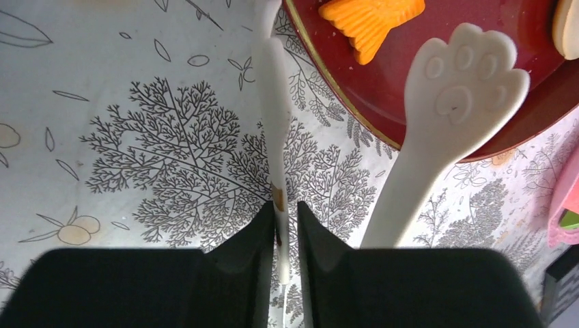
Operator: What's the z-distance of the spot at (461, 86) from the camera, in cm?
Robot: Approx. 10.0 cm.
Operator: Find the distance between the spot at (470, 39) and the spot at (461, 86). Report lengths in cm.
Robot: Approx. 1.5 cm.
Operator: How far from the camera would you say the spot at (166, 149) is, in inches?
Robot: Approx. 4.5 in.
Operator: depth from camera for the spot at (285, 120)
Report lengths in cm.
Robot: Approx. 12.8 cm.
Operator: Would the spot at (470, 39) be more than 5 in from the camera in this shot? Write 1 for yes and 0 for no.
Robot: 0
